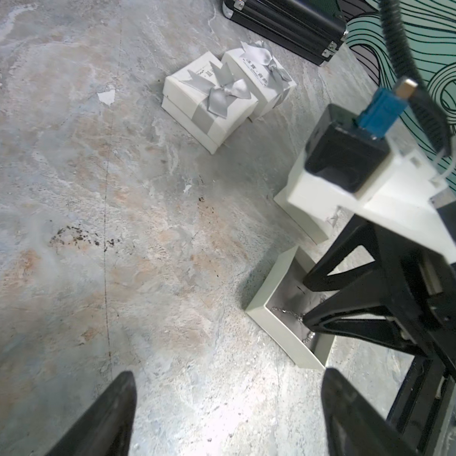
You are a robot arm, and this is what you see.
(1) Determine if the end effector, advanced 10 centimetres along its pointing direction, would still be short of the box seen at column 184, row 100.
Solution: Yes
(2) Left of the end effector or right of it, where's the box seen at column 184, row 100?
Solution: Left
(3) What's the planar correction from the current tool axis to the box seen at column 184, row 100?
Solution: Left 4.3 centimetres and up 8.3 centimetres
